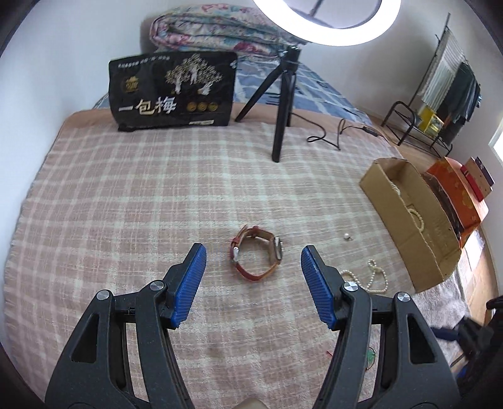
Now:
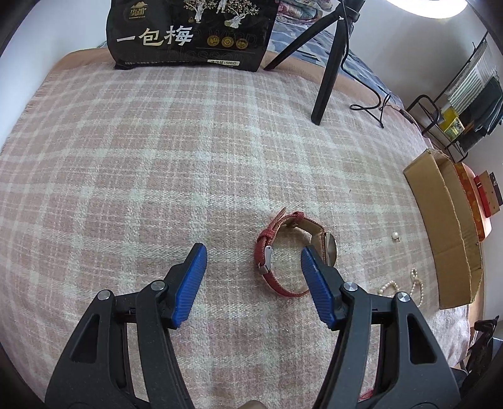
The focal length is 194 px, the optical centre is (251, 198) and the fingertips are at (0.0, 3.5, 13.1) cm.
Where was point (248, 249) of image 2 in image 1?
[225, 252]
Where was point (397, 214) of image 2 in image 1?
[349, 219]
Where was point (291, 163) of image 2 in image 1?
[253, 195]
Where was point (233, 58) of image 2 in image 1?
[208, 118]
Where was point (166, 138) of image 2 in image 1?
[168, 188]
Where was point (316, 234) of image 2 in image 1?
[269, 239]
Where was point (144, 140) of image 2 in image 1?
[154, 190]
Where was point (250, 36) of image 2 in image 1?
[218, 100]
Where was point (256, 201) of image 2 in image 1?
[229, 223]
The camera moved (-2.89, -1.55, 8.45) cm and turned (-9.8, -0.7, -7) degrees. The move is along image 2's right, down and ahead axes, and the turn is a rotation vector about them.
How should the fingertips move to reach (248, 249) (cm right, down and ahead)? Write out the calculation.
In image 1: (225, 252)
Lens distortion: small
With the camera's turn undone = (225, 252) rotated by (9.8, 0.7, 7) degrees = (224, 214)
Disparity in y = 214 - 249 = -35 px
Pixels from centre = 214 - 198 = 16 px
Depth = (focal length × move down - pixels from centre × move ahead) / disparity = (194 × (-1.55) - 16 × 8.45) / (-35) = (-300.7 - 135.2) / (-35) = -435.9 / (-35) = 12.5 cm
Right of the camera = (x - centre x) × depth / focal length = (248 - 251) × 12.5 / 194 = -0.2 cm
Down from the camera = (y - centre y) × depth / focal length = (249 - 198) × 12.5 / 194 = 3.3 cm
Offset = (right, down, depth) - fingertips = (-0.2, 3.3, 12.5) - (0.0, 3.5, 13.1) = (-0.2, -0.2, -0.6) cm
Between the fingers? yes
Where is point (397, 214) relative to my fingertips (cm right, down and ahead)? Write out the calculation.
In image 1: (349, 219)
Lens distortion: too large to triangulate
Depth by eye ≈ 19.4 cm
Right of the camera ≈ 18.5 cm
Down from the camera ≈ 2.0 cm
Offset = (right, down, depth) - fingertips = (18.5, 2.0, 19.4) - (0.0, 3.5, 13.1) = (18.5, -1.5, 6.3) cm
Between the fingers? no
